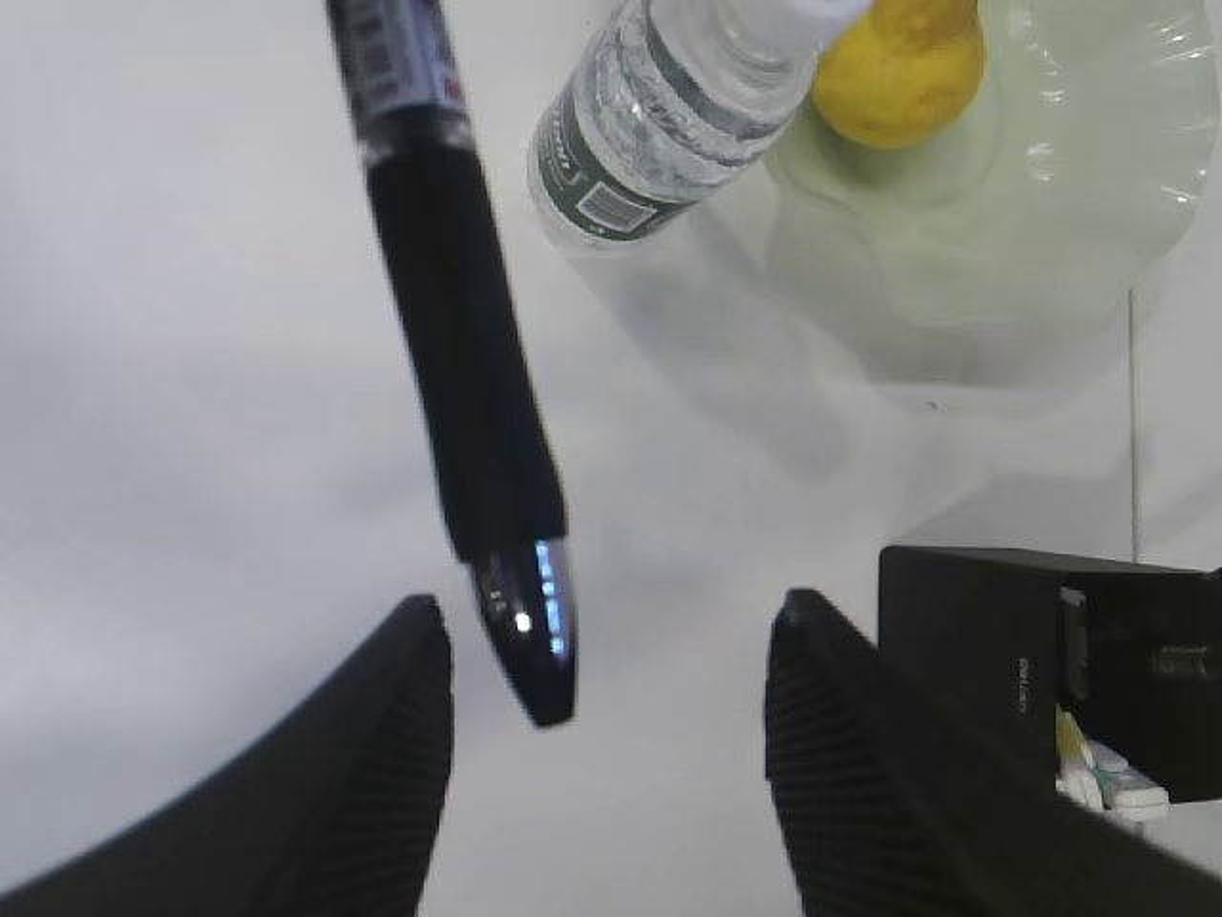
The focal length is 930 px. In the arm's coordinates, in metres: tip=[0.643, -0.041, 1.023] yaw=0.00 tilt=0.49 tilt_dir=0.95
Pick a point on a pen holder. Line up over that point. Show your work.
Pen holder: at (1051, 640)
Where the gripper would land: (409, 470)
Gap right in the picture ≈ 0.189 m
Gap up in the picture ≈ -0.052 m
Picture right, in the arm's axes = (cos(yaw), sin(yaw)) = (cos(0.00), sin(0.00)) = (1.000, 0.000)
Picture up, in the arm's axes = (-sin(yaw), cos(yaw)) = (0.000, 1.000)
Move = gap right × picture right + gap up × picture up = 0.189 × (1.000, 0.000) + (-0.052) × (0.000, 1.000) = (0.189, -0.052) m
Goal = tip + move = (0.643, -0.041) + (0.189, -0.052) = (0.832, -0.093) m
Distance to move = √(0.189² + (-0.052)²) = 0.196 m
Lined up before moving (within 0.02 m)? 0.196 ≥ 0.02, so no
